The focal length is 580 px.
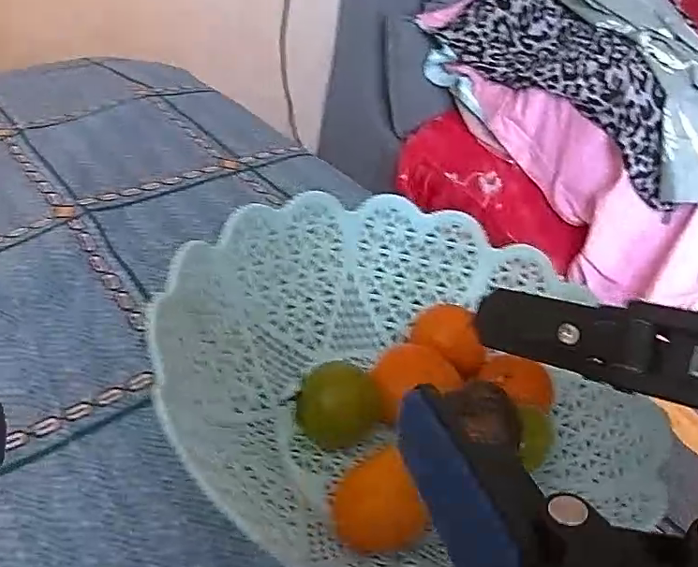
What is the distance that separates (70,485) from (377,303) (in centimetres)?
16.9

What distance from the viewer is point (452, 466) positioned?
0.313ft

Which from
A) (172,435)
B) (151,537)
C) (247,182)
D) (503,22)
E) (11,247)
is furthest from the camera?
(503,22)

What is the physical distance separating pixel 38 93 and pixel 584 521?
1.644 feet

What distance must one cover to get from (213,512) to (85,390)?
0.260ft

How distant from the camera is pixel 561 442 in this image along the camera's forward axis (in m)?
0.244

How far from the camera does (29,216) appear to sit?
0.983 ft

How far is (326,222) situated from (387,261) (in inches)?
1.53

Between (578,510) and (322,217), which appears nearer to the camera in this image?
(578,510)

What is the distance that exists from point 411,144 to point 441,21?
1.115 feet

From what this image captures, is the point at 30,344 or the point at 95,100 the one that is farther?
the point at 95,100

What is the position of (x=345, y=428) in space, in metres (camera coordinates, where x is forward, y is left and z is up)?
(0.213, 0.000, -0.054)

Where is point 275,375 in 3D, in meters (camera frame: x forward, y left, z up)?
(0.250, 0.031, -0.040)

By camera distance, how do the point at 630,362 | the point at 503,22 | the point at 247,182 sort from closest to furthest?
the point at 630,362 → the point at 247,182 → the point at 503,22

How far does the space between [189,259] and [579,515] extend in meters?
0.174

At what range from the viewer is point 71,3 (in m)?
0.987

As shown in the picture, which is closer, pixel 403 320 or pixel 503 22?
pixel 403 320

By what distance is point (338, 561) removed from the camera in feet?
0.553

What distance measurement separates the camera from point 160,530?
7.54 inches

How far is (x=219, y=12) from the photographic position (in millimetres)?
1256

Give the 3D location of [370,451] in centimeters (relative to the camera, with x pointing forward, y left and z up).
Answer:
(23.1, -1.1, -6.9)

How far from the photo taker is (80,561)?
0.566ft

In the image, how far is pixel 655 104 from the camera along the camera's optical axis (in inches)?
40.85
